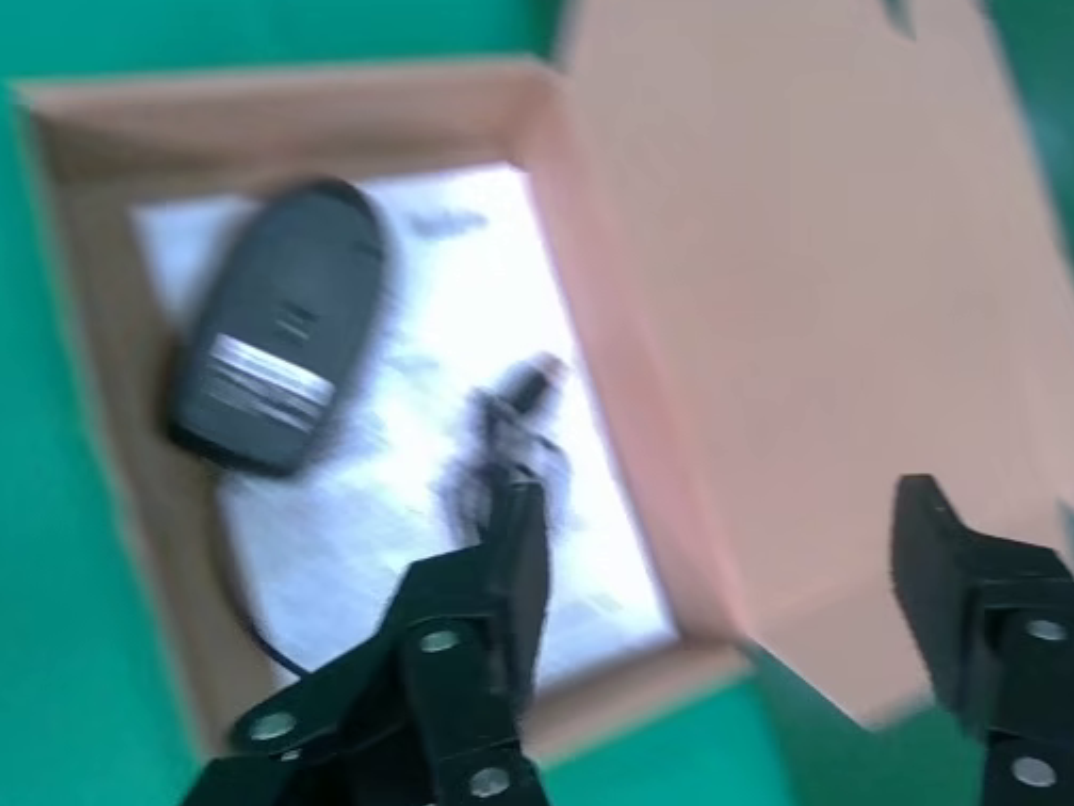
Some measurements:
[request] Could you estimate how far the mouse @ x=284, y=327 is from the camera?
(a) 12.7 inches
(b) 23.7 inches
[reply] a
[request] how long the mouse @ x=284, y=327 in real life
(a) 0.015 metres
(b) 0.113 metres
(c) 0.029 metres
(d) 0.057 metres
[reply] b
